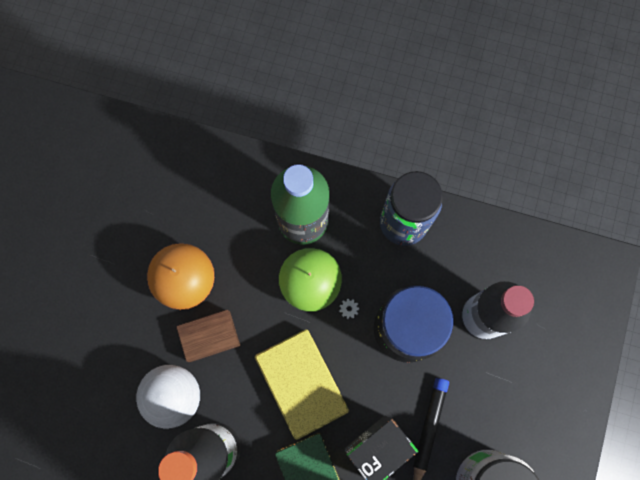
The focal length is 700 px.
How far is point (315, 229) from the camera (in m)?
0.823
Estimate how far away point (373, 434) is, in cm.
74.8
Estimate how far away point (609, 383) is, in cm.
84.8
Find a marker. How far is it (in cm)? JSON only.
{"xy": [430, 428], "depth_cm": 82.1}
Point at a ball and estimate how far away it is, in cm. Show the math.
Location: (168, 396)
Opposite edges: (137, 396), (199, 396)
Size in pixels = 199 - 137 = 62 px
Physical size: about 6.9 cm
Distance from the camera = focal length * physical size / size in pixels = 700 * 6.9 / 62 = 77.9 cm
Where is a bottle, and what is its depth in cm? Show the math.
Location: (301, 204)
Opposite edges: (273, 204), (328, 204)
Size in pixels = 328 - 273 = 55 px
Physical size: about 6.0 cm
Distance from the camera = focal length * physical size / size in pixels = 700 * 6.0 / 55 = 76.4 cm
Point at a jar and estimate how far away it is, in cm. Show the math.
Location: (413, 324)
Opposite edges: (387, 298), (439, 351)
Size in pixels = sqrt((439 - 387)^2 + (351 - 298)^2) = 74 px
Physical size: about 7.9 cm
Distance from the camera = focal length * physical size / size in pixels = 700 * 7.9 / 74 = 74.7 cm
